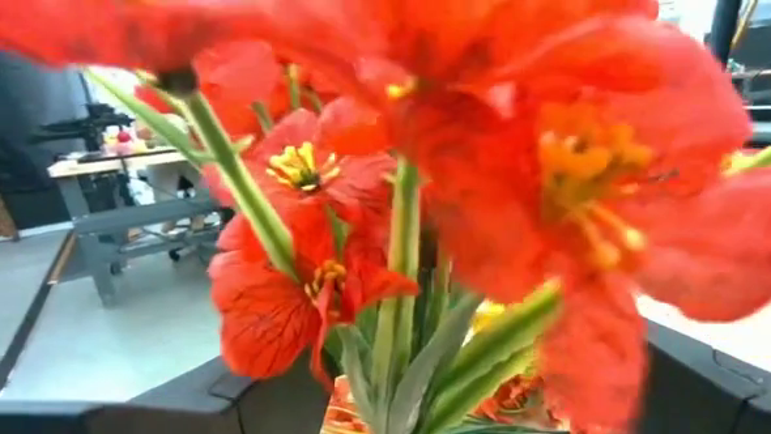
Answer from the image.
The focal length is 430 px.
the green stem located at (x=254, y=204) in-plane gripper correction	left 40mm, up 35mm
the green stem located at (x=254, y=204) depth from viewpoint	76mm
